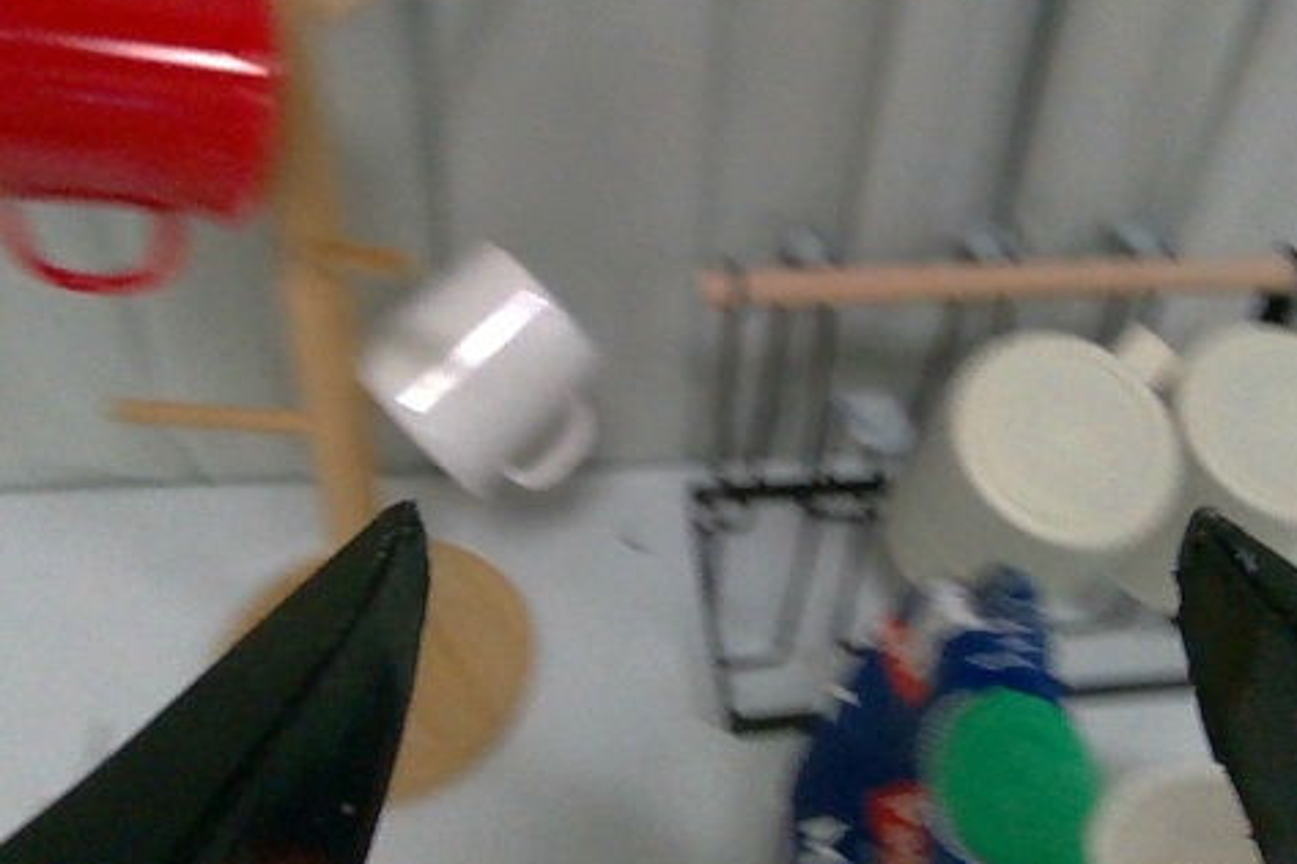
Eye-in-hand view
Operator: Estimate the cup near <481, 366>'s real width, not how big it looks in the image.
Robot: 6.6 cm
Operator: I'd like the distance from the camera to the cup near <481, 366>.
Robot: 37.1 cm
